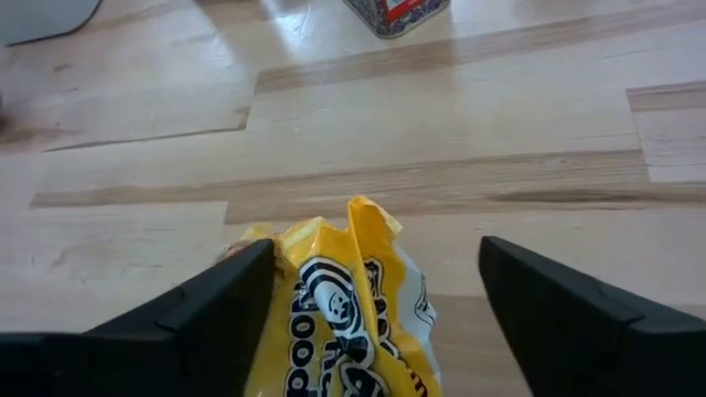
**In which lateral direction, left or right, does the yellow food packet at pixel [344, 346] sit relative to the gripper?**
Left.

